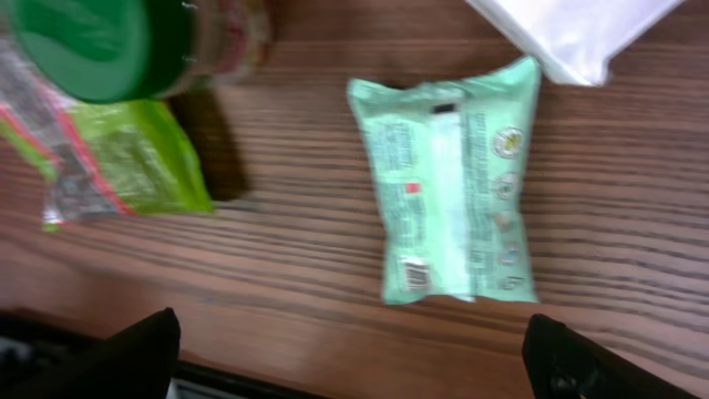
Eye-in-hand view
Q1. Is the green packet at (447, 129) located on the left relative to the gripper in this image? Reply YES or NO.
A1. NO.

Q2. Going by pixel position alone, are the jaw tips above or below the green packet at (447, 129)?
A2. The jaw tips appear below the green packet at (447, 129) in the frame.

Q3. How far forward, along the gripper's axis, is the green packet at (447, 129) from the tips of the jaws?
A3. The green packet at (447, 129) is 8.0 centimetres ahead.

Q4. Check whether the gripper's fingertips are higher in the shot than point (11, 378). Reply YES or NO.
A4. YES.

